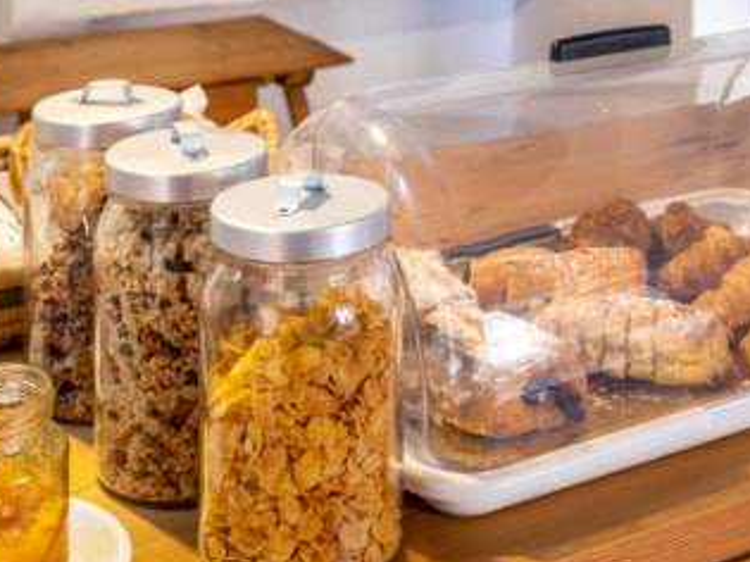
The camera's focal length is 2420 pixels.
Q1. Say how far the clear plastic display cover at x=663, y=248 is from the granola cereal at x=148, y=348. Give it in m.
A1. 0.42 metres

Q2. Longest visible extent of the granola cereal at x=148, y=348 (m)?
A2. 0.18 metres

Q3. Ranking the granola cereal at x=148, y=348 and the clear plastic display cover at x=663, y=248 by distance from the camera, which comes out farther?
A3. the clear plastic display cover

